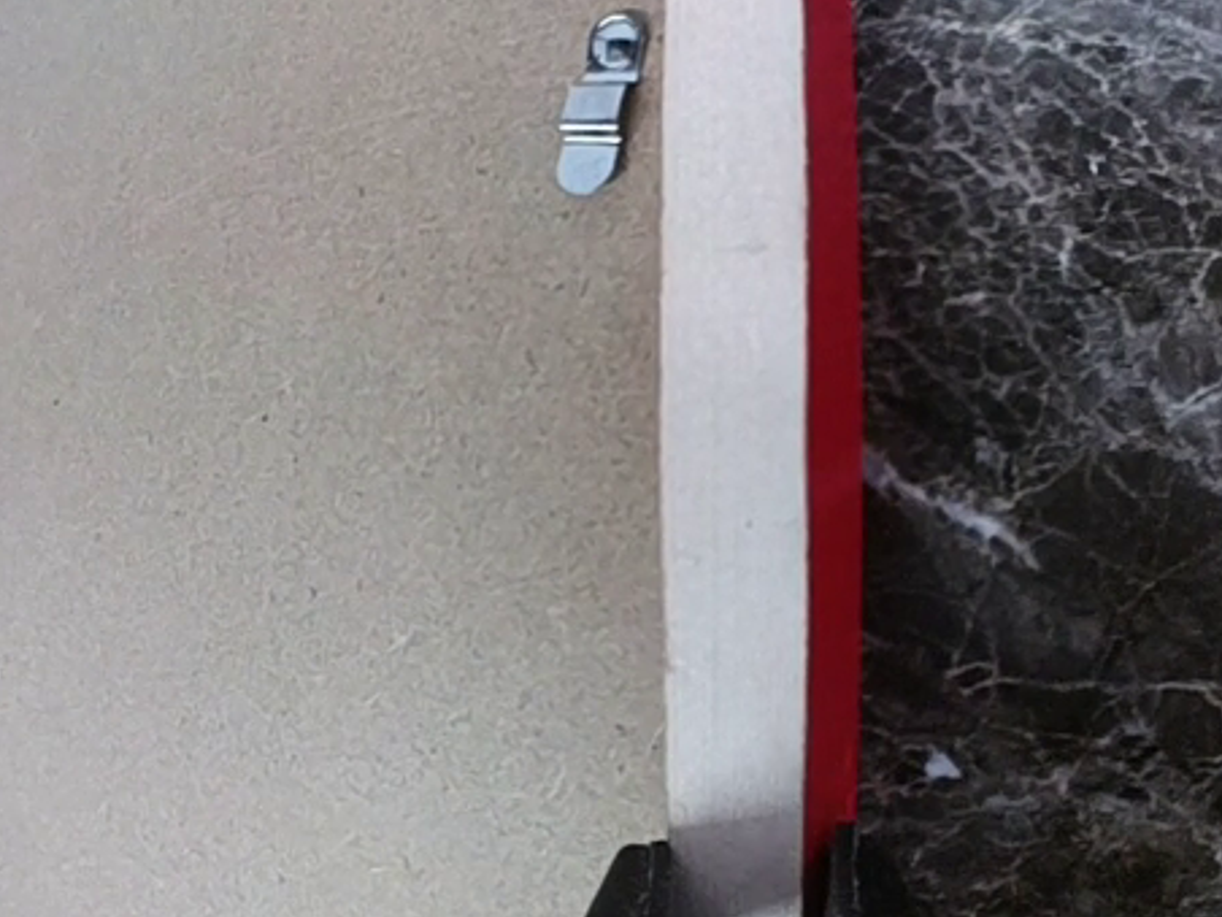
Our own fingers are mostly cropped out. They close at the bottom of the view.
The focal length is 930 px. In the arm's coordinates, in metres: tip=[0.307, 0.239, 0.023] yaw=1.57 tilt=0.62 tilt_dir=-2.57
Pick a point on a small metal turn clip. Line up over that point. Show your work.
Small metal turn clip: at (593, 117)
Going straight down, the gripper lands at: (749, 880)
Gap right in the picture ≈ -0.022 m
Gap up in the picture ≈ 0.090 m
Picture right, in the arm's axes = (cos(yaw), sin(yaw)) = (cos(1.57), sin(1.57)) = (0.001, 1.000)
Picture up, in the arm's axes = (-sin(yaw), cos(yaw)) = (-1.000, 0.001)
Move = gap right × picture right + gap up × picture up = -0.022 × (0.001, 1.000) + 0.090 × (-1.000, 0.001) = (-0.090, -0.022) m
New position = tip + move = (0.307, 0.239) + (-0.090, -0.022) = (0.217, 0.217) m
Distance to move = √((-0.090)² + (-0.022)²) = 0.093 m
Lined up already (within 0.02 m)? 0.093 ≥ 0.02, so no
